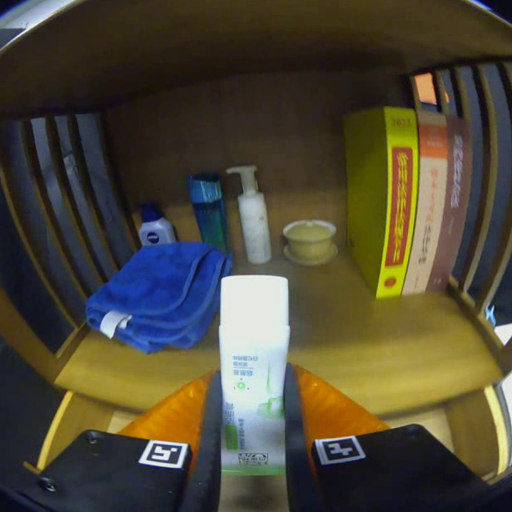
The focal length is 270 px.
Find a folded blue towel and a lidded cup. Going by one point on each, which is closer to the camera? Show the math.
Folded blue towel: pixel (157, 294), depth: about 32.2 cm
Lidded cup: pixel (309, 241), depth: about 40.5 cm
Depths: 32.2 < 40.5
Closer: folded blue towel
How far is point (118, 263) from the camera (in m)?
0.432
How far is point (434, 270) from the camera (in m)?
0.320
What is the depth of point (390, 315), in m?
0.319
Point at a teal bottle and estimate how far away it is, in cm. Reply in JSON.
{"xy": [209, 209], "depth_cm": 41.3}
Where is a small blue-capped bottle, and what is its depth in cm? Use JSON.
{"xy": [155, 228], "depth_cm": 45.8}
